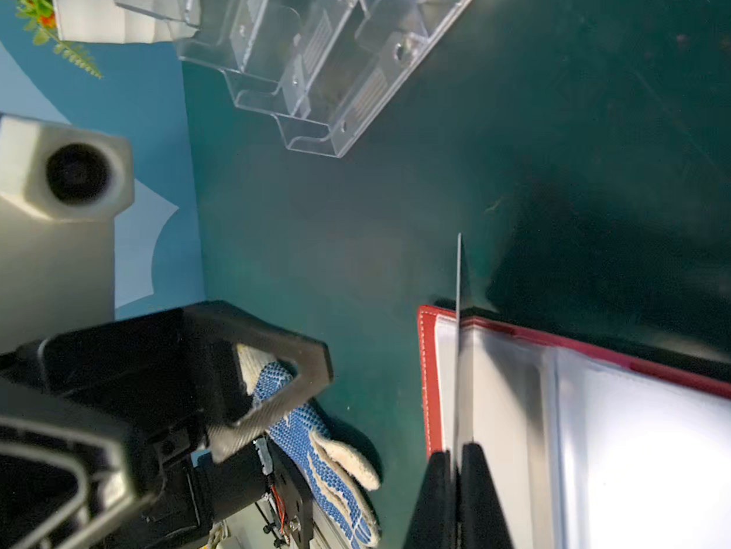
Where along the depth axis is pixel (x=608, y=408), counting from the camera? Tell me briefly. Depth: 11.3cm.
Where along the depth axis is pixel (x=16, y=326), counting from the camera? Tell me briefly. Depth: 15.8cm.
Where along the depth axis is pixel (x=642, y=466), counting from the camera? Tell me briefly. Depth: 10.6cm.
